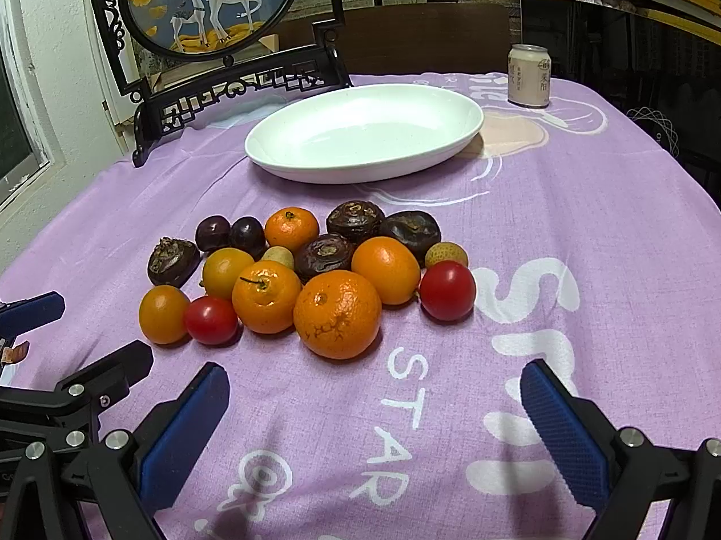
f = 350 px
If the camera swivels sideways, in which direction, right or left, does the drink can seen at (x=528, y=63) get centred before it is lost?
right
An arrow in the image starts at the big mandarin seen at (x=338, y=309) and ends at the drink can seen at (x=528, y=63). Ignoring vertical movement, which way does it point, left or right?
right
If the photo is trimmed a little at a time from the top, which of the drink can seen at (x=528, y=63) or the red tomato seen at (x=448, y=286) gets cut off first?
the drink can
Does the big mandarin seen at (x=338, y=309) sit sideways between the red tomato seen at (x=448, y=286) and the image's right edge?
no
